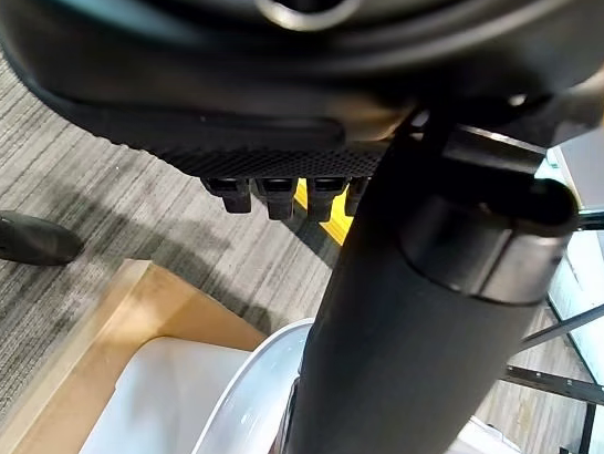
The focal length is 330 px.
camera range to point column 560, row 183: 7.3cm
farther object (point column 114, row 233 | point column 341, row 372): Point column 114, row 233
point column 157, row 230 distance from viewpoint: 56.2cm
